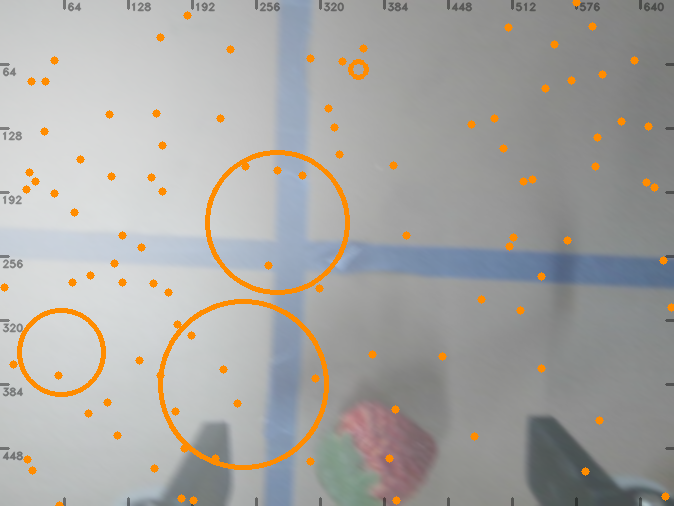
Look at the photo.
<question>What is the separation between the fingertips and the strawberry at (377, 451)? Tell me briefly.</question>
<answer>roughly 14 mm</answer>
